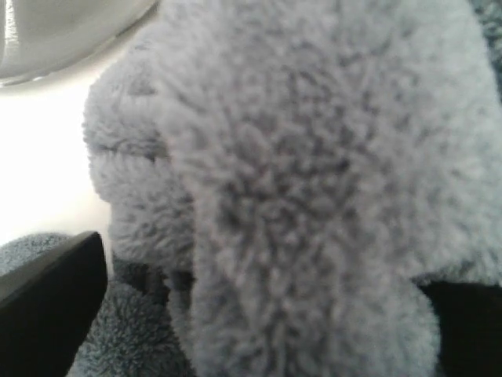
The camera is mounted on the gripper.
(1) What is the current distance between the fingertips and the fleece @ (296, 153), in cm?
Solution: 6.1
